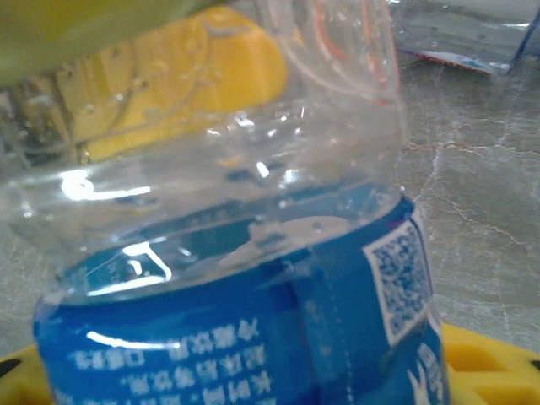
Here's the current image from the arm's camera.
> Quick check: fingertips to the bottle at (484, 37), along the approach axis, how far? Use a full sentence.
Ignoring sideways offset, the bottle at (484, 37) is ahead of the fingertips along the tool axis by 17.4cm.
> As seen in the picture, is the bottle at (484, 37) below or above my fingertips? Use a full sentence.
The bottle at (484, 37) appears above the fingertips in the picture.
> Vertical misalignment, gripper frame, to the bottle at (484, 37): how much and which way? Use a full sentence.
Aligning the fingers with the bottle at (484, 37), as seen in the wrist camera, takes a vertical move of 7.4cm up.
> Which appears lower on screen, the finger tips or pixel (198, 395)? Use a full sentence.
Pixel (198, 395) is lower in the 2D image.
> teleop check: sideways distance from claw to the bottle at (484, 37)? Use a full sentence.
The off-center distance of the bottle at (484, 37) from the gripper centerline is 14.0cm right.
